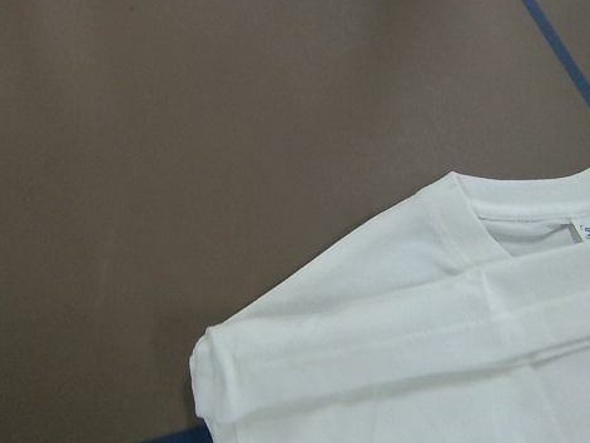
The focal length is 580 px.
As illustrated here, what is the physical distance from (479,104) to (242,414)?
24.1cm

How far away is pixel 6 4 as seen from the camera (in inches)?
15.32

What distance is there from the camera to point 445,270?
32.5 centimetres

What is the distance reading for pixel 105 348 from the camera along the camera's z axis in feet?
0.99

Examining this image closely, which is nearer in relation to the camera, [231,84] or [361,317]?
[361,317]

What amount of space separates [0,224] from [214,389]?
154 millimetres

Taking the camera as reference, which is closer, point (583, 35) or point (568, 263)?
point (568, 263)

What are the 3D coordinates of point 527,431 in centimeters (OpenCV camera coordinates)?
(11.5, 10.3, 29.2)

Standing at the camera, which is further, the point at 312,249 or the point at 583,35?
the point at 583,35

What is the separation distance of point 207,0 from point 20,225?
0.645ft

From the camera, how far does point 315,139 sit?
0.36m

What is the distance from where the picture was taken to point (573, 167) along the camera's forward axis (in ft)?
1.19

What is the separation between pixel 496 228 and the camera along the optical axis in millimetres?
337

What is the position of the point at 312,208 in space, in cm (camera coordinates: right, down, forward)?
(1.0, -0.8, 34.0)

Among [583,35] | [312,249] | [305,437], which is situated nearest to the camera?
[305,437]

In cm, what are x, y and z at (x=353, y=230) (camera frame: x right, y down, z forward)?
(3.3, 0.5, 33.1)

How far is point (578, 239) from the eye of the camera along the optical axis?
339 mm

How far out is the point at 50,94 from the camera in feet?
1.19

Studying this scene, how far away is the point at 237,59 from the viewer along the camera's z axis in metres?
0.38

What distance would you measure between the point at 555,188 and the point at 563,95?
7.4cm

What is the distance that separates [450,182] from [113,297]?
0.665ft

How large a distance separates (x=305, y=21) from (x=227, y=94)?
0.08 m

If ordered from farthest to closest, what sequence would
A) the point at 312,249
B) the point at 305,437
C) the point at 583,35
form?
1. the point at 583,35
2. the point at 312,249
3. the point at 305,437
